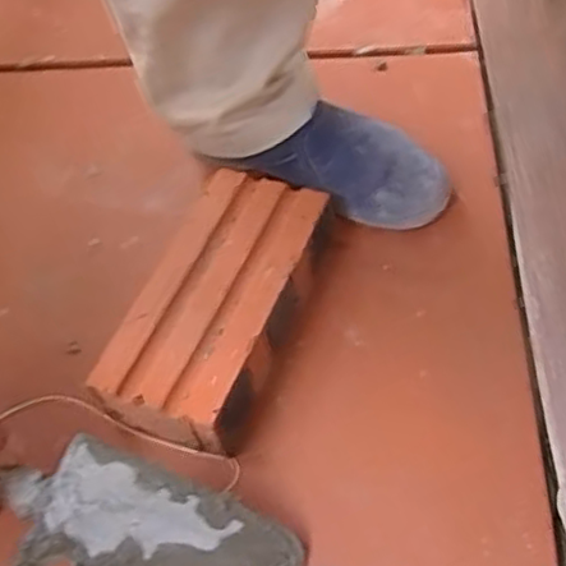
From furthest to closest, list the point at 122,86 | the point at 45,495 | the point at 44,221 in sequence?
1. the point at 122,86
2. the point at 44,221
3. the point at 45,495

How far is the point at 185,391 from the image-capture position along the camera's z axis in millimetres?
495

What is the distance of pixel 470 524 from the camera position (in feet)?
1.545

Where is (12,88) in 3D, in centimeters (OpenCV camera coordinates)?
(-25.4, -18.2, 78.9)

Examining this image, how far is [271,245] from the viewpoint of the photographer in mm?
558

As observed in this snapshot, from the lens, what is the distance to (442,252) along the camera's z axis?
0.595 m

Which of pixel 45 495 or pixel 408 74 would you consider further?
pixel 408 74

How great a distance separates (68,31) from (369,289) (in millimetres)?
447

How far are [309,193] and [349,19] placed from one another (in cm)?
32.8

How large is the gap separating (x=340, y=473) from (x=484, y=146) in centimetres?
32.6

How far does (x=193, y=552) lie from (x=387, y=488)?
0.134 meters

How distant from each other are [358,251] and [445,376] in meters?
0.130

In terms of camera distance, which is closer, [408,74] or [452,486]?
[452,486]

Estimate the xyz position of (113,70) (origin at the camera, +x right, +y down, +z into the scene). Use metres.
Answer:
(-0.161, -0.203, 0.789)

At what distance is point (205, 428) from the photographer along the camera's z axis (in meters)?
0.484

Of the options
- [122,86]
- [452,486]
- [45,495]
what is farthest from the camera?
[122,86]

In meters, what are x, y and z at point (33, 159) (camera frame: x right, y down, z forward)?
(-0.219, -0.108, 0.729)

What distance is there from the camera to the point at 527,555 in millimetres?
454

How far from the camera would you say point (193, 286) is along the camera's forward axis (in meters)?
0.552

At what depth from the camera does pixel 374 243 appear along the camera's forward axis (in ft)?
1.997

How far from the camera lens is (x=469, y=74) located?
0.724m

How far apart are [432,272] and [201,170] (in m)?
0.238

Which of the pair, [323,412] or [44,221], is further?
[44,221]
